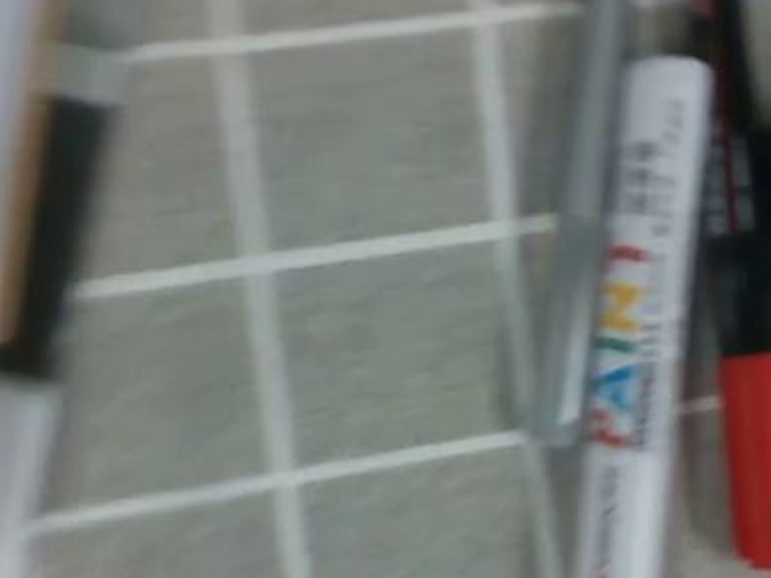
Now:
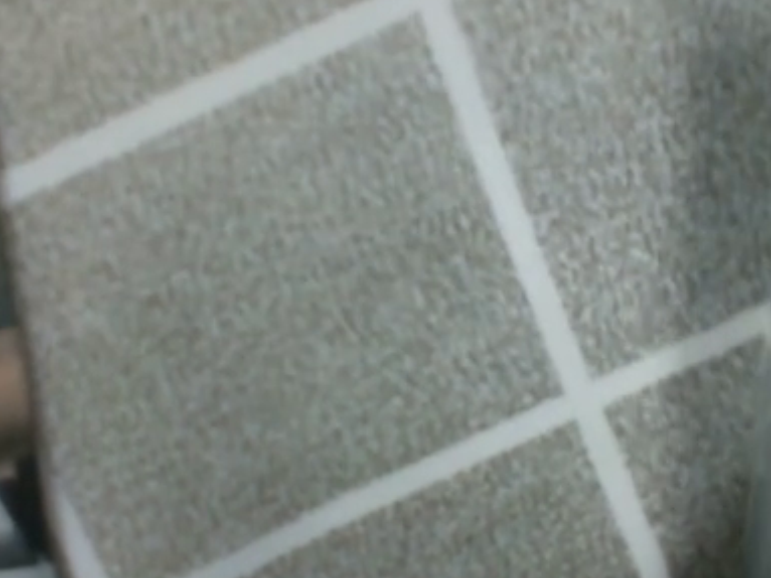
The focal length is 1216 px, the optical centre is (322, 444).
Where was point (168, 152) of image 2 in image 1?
out of view
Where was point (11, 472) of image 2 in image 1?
out of view
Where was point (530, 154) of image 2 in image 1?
out of view
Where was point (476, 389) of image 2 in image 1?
out of view
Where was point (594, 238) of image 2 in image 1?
out of view
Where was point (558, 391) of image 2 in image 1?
out of view
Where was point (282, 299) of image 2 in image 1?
out of view
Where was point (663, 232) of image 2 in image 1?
out of view
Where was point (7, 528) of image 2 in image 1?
out of view
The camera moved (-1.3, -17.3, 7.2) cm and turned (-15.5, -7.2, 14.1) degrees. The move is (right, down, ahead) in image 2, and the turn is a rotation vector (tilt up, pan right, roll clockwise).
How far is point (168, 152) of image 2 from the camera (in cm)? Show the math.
In image 1: out of view, so can't triangulate
Depth ≈ 10.5 cm
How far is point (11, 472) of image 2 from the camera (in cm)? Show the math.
In image 1: out of view, so can't triangulate
Depth ≈ 10.7 cm
